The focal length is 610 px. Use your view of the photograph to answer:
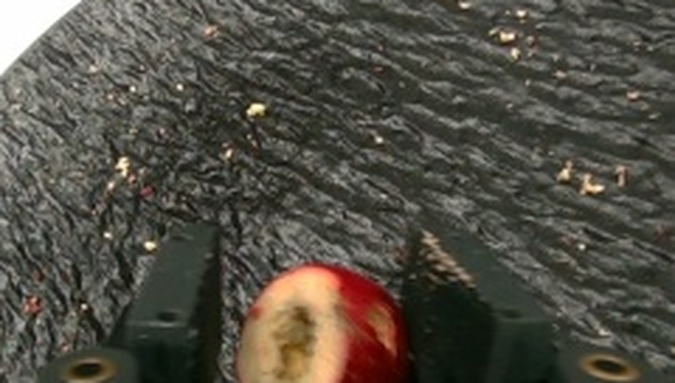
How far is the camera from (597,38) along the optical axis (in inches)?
5.00

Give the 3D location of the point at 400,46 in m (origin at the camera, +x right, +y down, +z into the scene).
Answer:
(0.014, -0.034, 0.149)

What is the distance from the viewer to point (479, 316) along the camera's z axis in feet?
0.244

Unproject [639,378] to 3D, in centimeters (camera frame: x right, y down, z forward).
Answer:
(3.1, 2.0, 6.6)

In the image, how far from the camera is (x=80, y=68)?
0.577 feet

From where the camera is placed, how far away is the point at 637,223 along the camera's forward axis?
0.106 metres

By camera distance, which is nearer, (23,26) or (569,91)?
(569,91)

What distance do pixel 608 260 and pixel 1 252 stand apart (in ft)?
0.452

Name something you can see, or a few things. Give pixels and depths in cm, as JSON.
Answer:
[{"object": "black plate", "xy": [549, 85], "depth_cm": 12.7}]

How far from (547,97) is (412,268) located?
51 millimetres

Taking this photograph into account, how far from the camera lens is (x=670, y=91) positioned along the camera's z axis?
0.374 ft

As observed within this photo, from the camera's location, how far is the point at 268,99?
15.5 cm

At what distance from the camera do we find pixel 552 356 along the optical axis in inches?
2.80

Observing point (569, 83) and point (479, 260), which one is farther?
point (569, 83)

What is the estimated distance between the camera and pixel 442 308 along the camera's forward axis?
0.279 feet

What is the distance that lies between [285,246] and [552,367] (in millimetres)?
70

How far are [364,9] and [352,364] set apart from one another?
10.3 cm

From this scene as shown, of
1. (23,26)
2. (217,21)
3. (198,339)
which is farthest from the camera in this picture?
(23,26)
